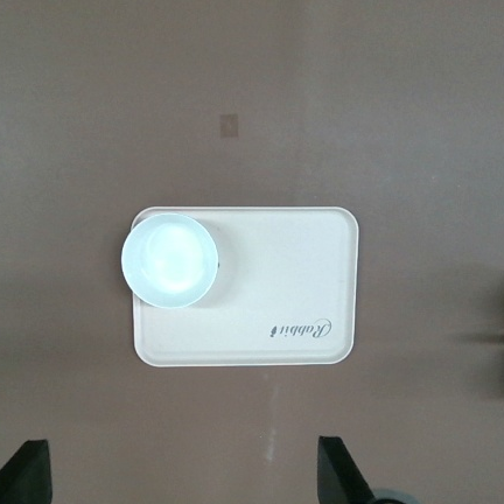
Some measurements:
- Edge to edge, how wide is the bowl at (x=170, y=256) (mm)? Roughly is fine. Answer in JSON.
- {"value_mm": 120}
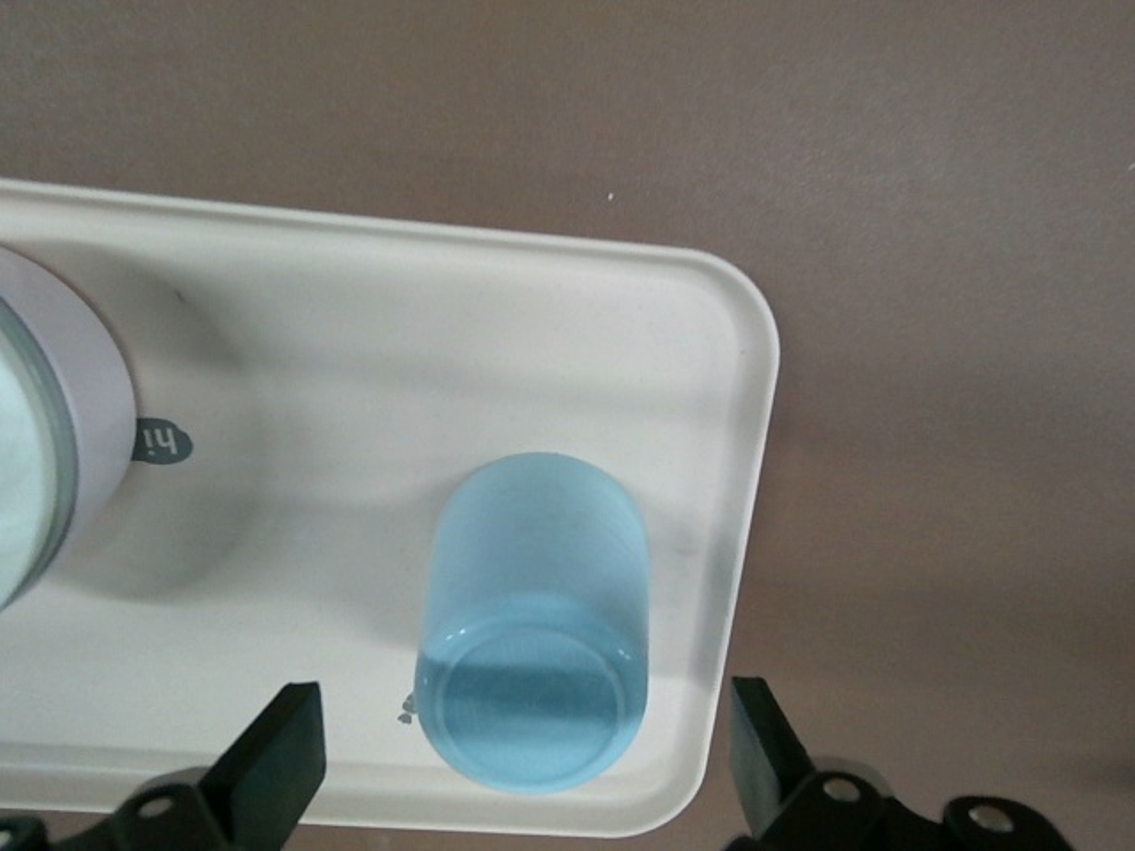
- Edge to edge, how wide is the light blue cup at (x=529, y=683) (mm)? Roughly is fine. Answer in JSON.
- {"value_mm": 54}
